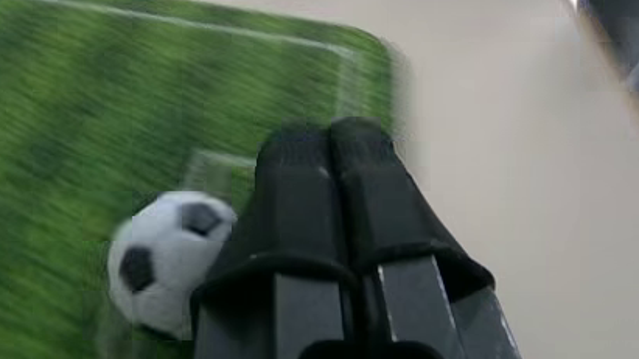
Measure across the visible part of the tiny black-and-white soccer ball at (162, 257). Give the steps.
Real span ≈ 2.3 cm
Edge pixels: (137, 324), (188, 192)
Apparent span = √((188 - 137)² + (324 - 192)²) = 142 px
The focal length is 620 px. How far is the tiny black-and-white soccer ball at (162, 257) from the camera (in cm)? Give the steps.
Depth = focal length · real span / apparent span = 620 · 2.3 / 142 = 10.0 cm
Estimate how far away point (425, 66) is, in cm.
17.3
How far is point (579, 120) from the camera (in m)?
0.162
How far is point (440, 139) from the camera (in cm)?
14.9
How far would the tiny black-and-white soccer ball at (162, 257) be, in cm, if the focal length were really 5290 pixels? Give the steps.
Depth = focal length · real span / apparent span = 5290 · 2.3 / 142 = 85.7 cm
